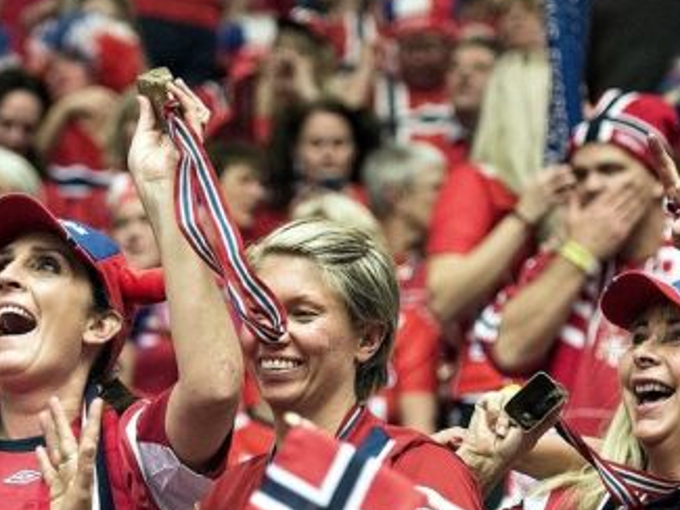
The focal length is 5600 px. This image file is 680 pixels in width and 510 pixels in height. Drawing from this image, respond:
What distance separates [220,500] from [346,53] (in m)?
16.9

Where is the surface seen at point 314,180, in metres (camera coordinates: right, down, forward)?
(-0.09, -0.27, 20.55)

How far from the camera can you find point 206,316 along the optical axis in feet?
30.3

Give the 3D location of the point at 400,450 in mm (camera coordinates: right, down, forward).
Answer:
(106, 341, 9765)

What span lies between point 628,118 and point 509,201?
2.73m

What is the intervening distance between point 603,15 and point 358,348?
1128 centimetres

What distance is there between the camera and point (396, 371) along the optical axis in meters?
16.3

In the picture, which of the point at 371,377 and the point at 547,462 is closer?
the point at 371,377

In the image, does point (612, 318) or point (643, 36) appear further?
point (643, 36)

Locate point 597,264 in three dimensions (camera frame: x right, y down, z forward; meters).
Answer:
(0.66, 0.02, 14.35)

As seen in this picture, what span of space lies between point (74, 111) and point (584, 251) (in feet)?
26.1

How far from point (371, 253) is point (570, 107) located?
6.46m

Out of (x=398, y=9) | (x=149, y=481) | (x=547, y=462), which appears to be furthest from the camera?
(x=398, y=9)

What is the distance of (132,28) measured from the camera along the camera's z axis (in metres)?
25.1

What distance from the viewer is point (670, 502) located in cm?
1065

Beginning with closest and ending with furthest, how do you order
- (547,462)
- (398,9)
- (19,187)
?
1. (547,462)
2. (19,187)
3. (398,9)

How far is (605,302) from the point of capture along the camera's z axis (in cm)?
1111

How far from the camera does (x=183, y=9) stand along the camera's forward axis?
90.2 ft

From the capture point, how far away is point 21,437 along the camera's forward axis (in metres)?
10.3

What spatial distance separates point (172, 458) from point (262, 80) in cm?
1335

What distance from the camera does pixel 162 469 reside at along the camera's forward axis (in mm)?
9725

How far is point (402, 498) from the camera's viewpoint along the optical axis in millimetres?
7157

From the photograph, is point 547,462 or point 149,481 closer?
point 149,481
